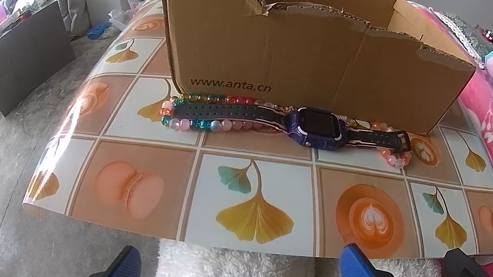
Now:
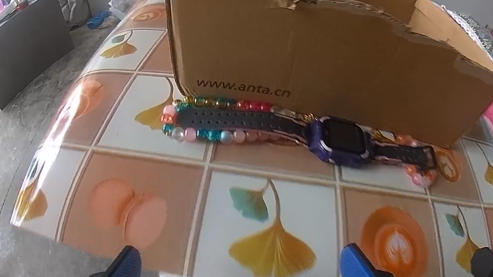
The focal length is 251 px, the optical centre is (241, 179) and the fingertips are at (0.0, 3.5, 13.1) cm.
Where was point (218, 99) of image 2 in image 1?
[209, 95]
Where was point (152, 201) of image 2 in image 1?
[151, 179]
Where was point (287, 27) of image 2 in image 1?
[263, 31]
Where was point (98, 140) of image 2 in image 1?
[105, 131]
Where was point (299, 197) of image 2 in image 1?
[278, 174]
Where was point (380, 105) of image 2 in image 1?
[352, 96]
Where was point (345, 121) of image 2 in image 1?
[321, 111]
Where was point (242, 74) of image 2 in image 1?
[229, 73]
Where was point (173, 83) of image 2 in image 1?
[170, 83]
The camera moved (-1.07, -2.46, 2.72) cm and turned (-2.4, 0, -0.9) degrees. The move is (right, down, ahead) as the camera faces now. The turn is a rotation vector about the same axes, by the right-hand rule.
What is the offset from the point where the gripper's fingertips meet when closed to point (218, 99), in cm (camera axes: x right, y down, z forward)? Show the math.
Same point in image 1: (209, 95)
Lens distortion: too large to triangulate
Estimated depth ≈ 20.3 cm
Right of the camera ≈ -1.9 cm
Down from the camera ≈ -6.8 cm
From the fingertips = (right, down, depth) - fingertips = (-1.9, -6.8, 20.3) - (0.0, 3.5, 13.1) = (-1.9, -10.3, 7.2) cm
Would closing now pinch that exact spot? no
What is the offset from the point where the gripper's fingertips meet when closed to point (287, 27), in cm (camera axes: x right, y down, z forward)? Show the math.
Same point in image 1: (263, 31)
Lens distortion: too large to triangulate
Estimated depth ≈ 13.9 cm
Right of the camera ≈ 3.0 cm
Down from the camera ≈ -9.9 cm
From the fingertips = (right, down, depth) - fingertips = (3.0, -9.9, 13.9) - (0.0, 3.5, 13.1) = (3.0, -13.4, 0.8) cm
Would closing now pinch that exact spot? no
